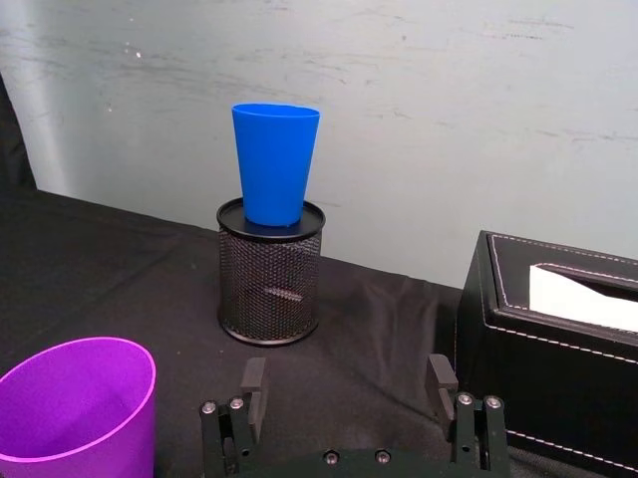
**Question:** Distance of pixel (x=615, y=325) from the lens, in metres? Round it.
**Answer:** roughly 0.21 metres

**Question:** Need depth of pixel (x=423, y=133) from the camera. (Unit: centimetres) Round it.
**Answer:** roughly 65 centimetres

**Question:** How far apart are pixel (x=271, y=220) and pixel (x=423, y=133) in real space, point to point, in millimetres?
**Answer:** roughly 446 millimetres

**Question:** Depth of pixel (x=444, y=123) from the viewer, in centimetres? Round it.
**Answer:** roughly 63 centimetres

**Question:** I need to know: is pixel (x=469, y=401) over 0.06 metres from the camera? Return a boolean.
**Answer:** true

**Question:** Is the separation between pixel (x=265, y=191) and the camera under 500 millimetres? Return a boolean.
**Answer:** true

